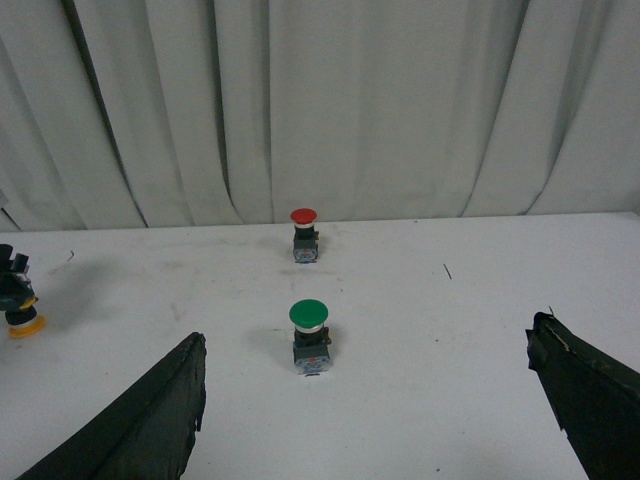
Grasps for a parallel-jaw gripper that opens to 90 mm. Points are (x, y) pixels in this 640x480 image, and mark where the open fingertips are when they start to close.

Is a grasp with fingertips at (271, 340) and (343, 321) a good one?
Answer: Yes

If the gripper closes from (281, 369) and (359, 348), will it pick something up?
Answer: No

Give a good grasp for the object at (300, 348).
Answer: [[280, 335], [338, 332]]

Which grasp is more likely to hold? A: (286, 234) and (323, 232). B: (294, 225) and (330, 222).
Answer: A

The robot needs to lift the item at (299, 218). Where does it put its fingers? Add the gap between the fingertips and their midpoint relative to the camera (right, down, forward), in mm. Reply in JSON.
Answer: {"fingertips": [[285, 231], [323, 232]], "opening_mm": 57, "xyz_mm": [-24, -19, 587]}

